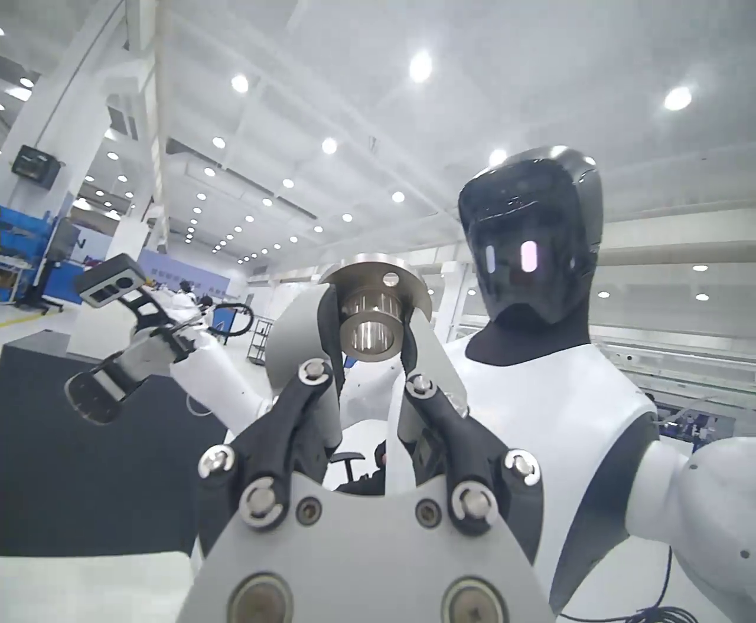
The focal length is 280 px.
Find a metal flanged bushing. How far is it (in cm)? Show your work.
Pixel: (376, 286)
Opposite edges: (363, 253), (396, 354)
Span in pixels = sqrt((396 - 363)^2 + (354 - 253)^2) = 106 px
True span: about 5.2 cm
Depth = focal length * true span / span in pixels = 280 * 5.2 / 106 = 13.7 cm
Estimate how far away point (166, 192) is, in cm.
692.8
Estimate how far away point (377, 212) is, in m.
6.524
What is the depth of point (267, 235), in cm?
797.0
